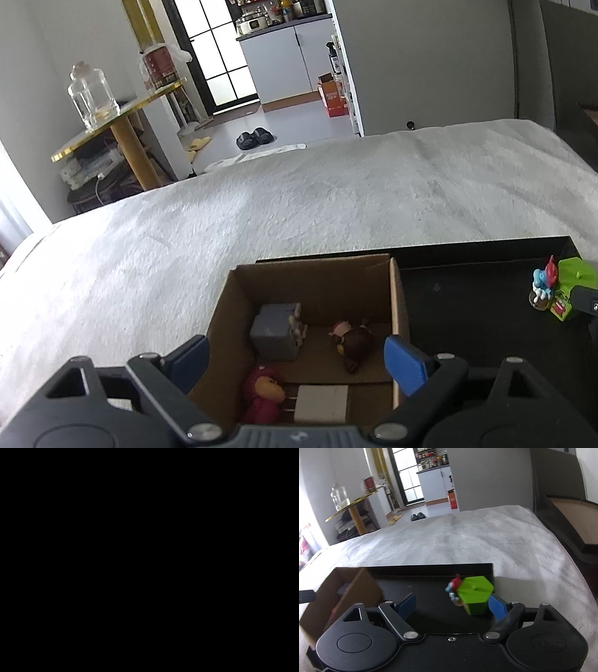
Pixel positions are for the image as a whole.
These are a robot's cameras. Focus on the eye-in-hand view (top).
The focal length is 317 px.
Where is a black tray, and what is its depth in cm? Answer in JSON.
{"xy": [472, 320], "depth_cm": 29.0}
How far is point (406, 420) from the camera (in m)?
0.064
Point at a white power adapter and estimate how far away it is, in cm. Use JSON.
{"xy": [321, 408], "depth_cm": 24.9}
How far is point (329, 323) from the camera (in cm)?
32.4
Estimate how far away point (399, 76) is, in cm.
131.0
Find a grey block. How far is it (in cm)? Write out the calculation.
Position in the image: (273, 329)
Opposite edges: (278, 304), (278, 361)
Span in pixels = 361 - 304 = 57 px
Physical span ~ 5.7 cm
Depth = focal length * physical span / span in pixels = 317 * 5.7 / 57 = 31.7 cm
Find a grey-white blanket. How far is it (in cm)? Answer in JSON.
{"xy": [259, 218], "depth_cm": 54.5}
